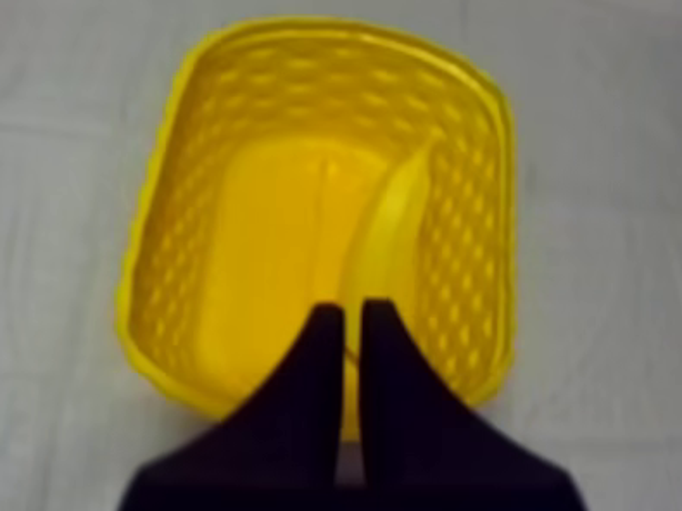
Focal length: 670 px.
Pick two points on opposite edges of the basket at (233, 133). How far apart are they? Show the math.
Real size ≈ 18.2 cm
Edge pixels: (141, 194), (513, 260)
Size in pixels = √((513 - 141)² + (260 - 194)²) = 378 px
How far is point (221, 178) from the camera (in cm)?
41.3
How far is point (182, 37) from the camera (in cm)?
46.3
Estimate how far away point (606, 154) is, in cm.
48.5
